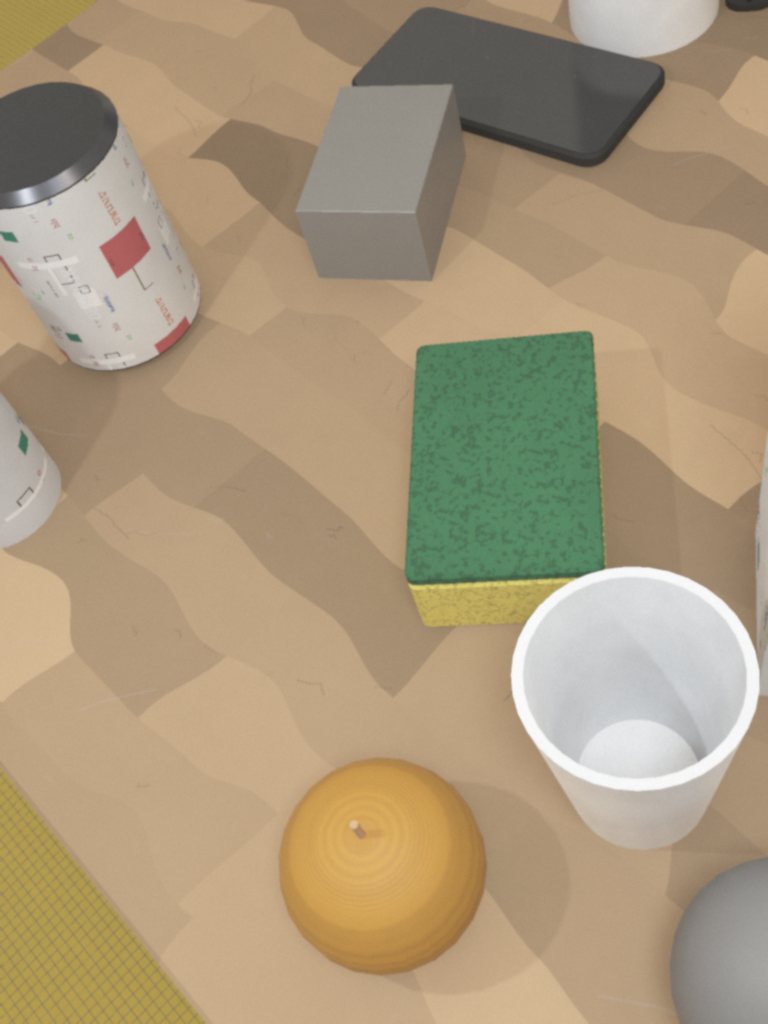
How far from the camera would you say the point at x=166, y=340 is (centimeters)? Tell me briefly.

The camera is 53.5 cm from the point at x=166, y=340.

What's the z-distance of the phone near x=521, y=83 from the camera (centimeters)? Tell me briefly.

Estimated at 58.2 cm.

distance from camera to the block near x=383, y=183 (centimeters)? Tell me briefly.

Close to 51.1 cm.

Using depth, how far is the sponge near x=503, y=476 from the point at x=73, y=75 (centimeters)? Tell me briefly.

Roughly 42.1 cm in a straight line.

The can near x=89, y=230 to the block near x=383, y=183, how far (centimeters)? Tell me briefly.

About 13.0 cm.

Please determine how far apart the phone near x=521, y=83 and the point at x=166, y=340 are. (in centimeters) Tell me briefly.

Just about 22.2 cm.

